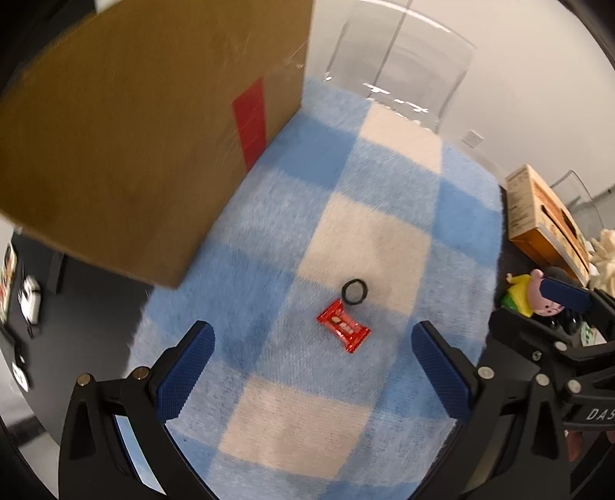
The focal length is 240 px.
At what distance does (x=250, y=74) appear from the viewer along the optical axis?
13.9cm

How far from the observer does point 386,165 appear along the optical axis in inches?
10.88

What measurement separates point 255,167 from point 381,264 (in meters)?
0.175

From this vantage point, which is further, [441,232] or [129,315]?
[441,232]

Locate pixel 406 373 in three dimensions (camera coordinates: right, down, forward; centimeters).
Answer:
(9.9, 12.7, 21.4)

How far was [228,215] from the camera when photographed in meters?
0.230

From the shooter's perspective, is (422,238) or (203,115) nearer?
(203,115)

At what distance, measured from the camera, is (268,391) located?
0.194 metres

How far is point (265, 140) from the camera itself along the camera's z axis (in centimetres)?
24.1

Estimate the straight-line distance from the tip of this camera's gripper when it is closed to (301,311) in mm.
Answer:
90

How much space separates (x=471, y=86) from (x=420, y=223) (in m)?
0.951

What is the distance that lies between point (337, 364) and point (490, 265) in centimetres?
25.0

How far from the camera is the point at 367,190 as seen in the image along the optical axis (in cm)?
26.2

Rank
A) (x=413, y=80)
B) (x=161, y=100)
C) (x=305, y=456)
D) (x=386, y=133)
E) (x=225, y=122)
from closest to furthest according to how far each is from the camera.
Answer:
(x=161, y=100)
(x=225, y=122)
(x=305, y=456)
(x=386, y=133)
(x=413, y=80)

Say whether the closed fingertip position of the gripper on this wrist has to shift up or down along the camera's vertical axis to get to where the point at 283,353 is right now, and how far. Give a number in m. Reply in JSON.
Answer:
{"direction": "down", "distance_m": 0.058}

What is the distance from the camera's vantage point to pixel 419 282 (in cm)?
24.2

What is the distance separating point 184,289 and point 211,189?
0.326 ft

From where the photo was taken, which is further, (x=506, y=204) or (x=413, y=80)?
(x=413, y=80)

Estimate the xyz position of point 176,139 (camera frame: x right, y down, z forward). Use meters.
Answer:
(-0.083, -0.069, 0.114)

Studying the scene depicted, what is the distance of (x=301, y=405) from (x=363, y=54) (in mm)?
1163

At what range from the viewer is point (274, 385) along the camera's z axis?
0.196 meters

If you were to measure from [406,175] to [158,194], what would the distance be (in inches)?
10.87

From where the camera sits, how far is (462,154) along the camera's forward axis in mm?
313

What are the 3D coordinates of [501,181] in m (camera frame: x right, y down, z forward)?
(1.100, -0.425, 1.004)

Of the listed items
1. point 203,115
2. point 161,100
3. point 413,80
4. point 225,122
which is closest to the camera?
point 161,100

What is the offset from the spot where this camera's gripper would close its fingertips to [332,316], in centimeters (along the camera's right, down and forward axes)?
(1.8, 2.3, 8.3)

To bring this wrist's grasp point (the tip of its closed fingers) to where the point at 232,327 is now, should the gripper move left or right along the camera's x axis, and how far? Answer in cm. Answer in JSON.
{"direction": "left", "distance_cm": 7.5}
